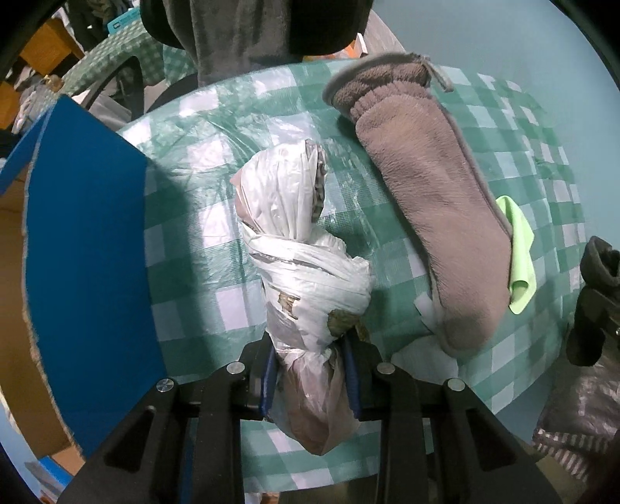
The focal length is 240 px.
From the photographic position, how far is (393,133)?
106 millimetres

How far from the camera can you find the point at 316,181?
0.281ft

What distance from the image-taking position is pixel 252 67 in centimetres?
34.4

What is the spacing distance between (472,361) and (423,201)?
0.151 metres

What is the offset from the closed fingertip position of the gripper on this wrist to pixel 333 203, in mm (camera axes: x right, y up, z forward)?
(17, 74, 28)

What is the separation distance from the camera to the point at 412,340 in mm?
156

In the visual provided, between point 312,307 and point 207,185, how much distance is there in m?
0.127

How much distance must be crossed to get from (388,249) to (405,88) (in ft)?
0.356

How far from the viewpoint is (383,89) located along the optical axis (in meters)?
0.106

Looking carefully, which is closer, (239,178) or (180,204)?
(239,178)

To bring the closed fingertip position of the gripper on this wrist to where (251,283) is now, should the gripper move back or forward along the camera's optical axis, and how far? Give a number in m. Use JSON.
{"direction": "forward", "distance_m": 0.025}

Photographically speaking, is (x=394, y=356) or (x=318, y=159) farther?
(x=394, y=356)

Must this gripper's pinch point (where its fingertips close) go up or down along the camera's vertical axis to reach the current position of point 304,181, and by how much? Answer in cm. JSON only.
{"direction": "up", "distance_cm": 6.4}

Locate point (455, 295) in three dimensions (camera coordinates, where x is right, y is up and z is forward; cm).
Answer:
(8.0, -1.8, 11.2)

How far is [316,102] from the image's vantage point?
6.33 inches

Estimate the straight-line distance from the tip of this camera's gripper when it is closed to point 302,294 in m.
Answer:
0.051

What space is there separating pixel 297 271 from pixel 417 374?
10.6 centimetres

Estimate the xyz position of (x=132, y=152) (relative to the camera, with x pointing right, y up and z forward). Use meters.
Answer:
(-0.138, 0.085, 0.133)

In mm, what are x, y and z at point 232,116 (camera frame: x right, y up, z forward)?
(-61, 117, 158)

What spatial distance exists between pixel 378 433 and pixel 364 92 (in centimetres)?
24.5

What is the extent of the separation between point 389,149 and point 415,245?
7.7 centimetres

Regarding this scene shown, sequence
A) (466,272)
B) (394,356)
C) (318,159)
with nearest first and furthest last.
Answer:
(318,159), (466,272), (394,356)

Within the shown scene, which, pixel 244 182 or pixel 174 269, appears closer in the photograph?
pixel 244 182

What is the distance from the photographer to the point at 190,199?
0.512ft

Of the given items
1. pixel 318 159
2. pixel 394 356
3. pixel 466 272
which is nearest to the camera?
pixel 318 159

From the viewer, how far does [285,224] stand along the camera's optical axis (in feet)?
0.287

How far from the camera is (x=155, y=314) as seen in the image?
0.152 meters
